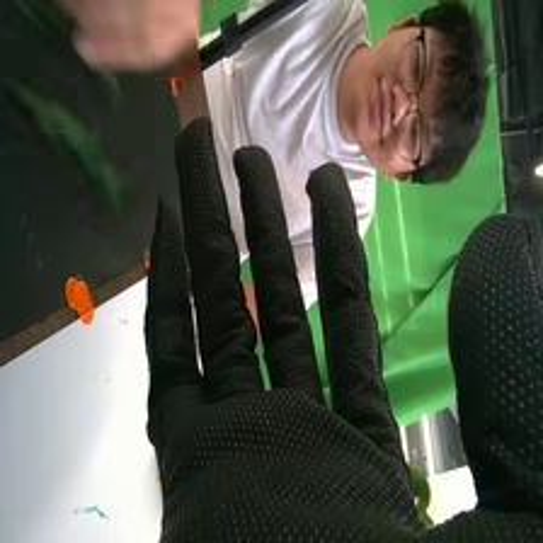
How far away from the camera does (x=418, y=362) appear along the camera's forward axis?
1501 millimetres

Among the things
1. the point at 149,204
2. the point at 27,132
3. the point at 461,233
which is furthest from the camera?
the point at 461,233

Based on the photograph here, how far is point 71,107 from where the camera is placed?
0.663ft

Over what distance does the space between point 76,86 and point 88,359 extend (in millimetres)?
119

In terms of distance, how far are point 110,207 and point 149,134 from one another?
0.089 metres

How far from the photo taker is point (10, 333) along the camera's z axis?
0.145m

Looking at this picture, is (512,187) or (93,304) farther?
(512,187)

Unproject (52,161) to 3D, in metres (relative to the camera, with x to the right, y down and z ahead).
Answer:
(-0.148, -0.041, 0.181)

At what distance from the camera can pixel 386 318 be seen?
59.51 inches

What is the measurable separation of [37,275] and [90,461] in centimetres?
7.4

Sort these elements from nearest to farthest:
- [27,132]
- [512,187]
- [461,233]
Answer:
1. [27,132]
2. [461,233]
3. [512,187]

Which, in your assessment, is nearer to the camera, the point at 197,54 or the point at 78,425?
the point at 78,425

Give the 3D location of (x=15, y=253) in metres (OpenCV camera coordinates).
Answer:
(-0.145, -0.005, 0.153)

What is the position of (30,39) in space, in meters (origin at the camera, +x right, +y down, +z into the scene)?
(-0.159, -0.084, 0.178)

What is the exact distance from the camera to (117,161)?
0.245m

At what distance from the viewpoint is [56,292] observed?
0.173m

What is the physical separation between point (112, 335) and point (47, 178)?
0.075m

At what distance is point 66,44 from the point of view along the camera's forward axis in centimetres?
20.5

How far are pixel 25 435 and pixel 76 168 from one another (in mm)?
107

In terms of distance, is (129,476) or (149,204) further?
(149,204)

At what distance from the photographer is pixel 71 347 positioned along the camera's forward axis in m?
0.178

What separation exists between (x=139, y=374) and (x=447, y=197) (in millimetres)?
1629

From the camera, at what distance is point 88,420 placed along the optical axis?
0.182m
